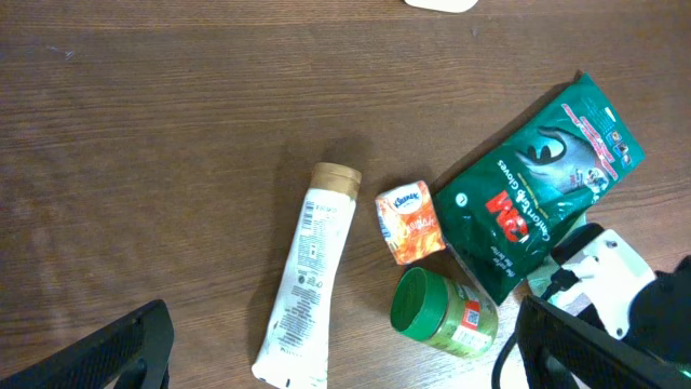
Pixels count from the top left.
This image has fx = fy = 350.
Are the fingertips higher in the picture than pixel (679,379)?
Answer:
Yes.
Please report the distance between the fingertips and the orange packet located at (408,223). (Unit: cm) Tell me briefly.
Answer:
26.5 cm, roughly.
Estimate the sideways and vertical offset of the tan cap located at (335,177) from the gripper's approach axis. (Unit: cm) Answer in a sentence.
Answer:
The alignment correction needed for the tan cap located at (335,177) in the gripper's own frame is 1.0 cm left and 5.5 cm down.
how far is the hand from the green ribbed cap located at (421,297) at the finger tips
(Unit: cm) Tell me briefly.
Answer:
Estimated at 24.0 cm.
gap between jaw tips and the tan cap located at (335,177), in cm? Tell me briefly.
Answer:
23.3 cm away.
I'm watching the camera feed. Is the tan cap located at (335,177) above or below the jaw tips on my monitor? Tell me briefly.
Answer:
The tan cap located at (335,177) appears above the jaw tips in the frame.
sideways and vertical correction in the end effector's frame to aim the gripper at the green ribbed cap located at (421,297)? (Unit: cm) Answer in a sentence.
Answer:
It's 6.9 cm right and 15.1 cm down in the gripper's frame.
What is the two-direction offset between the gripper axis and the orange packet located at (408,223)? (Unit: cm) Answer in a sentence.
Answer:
The sideways and vertical offset from the gripper's axis to the orange packet located at (408,223) is 6.3 cm right and 10.8 cm down.
